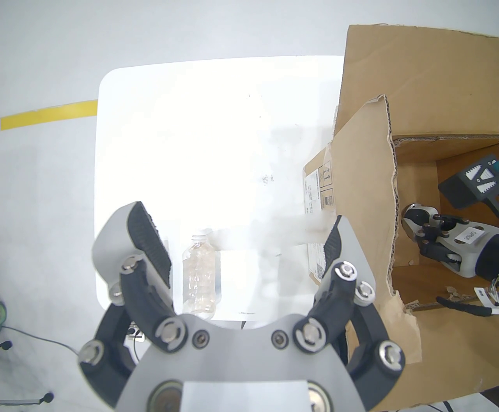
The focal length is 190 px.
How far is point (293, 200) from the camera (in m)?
0.41
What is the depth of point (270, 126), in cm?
41.3
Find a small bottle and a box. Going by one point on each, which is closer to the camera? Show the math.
Small bottle: pixel (200, 258), depth: about 38.7 cm
Box: pixel (388, 158), depth: about 13.5 cm
Comparison: 13.5 < 38.7
Answer: box
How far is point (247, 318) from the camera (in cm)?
40.8
